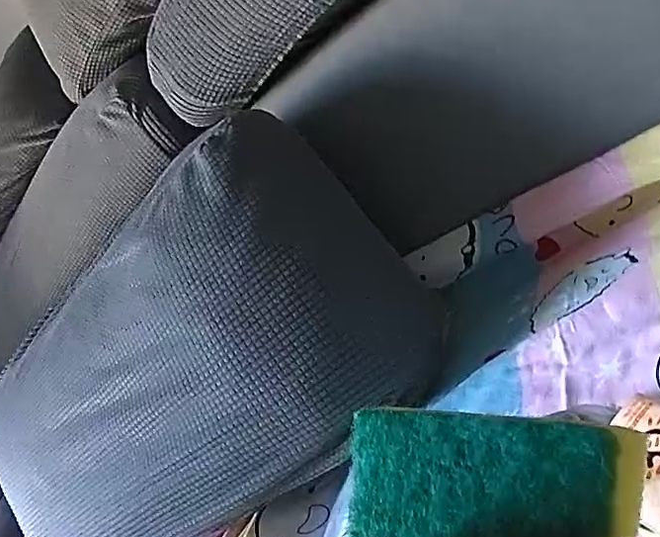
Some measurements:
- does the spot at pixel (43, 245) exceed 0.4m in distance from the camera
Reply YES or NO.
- YES
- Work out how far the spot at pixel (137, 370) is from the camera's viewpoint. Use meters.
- 0.580m
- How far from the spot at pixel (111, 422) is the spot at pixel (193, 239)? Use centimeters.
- 21.7cm
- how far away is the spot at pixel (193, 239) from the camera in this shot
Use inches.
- 21.3in
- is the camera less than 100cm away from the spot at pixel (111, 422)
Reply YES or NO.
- YES
